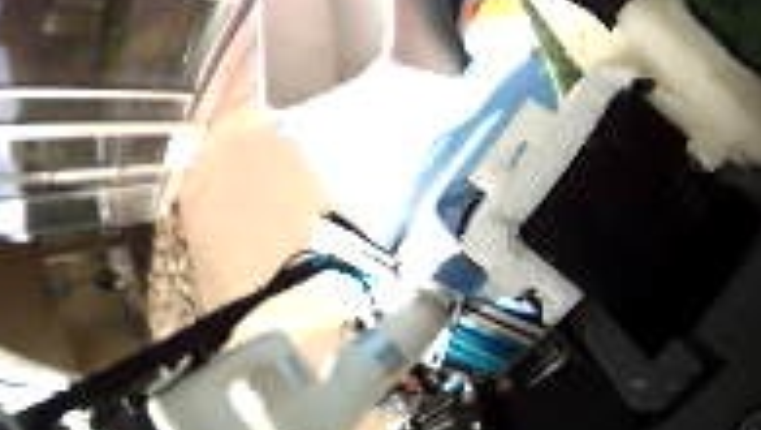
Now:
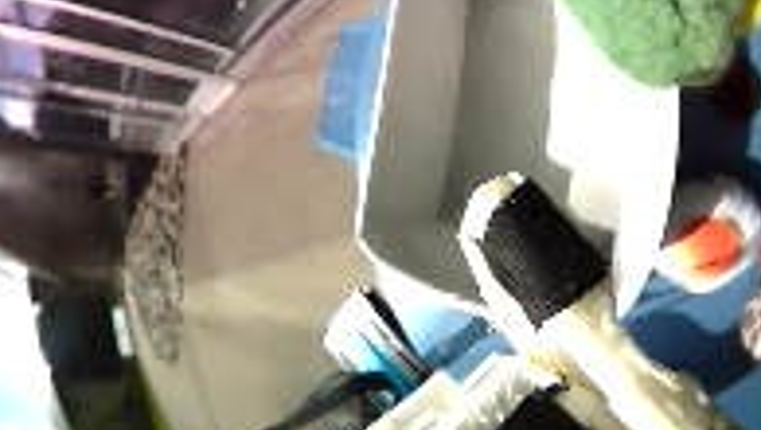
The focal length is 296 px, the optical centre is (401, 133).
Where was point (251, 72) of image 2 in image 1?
[214, 109]
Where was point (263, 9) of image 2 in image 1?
[208, 47]
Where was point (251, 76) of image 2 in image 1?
[215, 113]
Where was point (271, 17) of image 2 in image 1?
[217, 53]
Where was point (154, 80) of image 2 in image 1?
[129, 144]
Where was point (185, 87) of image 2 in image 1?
[159, 144]
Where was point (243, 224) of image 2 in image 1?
[247, 252]
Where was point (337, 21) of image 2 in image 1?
hidden
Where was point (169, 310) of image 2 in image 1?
hidden
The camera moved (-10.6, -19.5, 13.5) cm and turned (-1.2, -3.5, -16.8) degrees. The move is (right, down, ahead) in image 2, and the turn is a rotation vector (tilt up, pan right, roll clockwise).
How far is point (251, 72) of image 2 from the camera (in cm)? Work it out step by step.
Same point in image 1: (214, 109)
Lens distortion: too large to triangulate
Estimated depth ≈ 251.7 cm
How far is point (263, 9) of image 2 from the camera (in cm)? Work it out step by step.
Same point in image 1: (208, 47)
Lens distortion: too large to triangulate
Estimated depth ≈ 186.9 cm
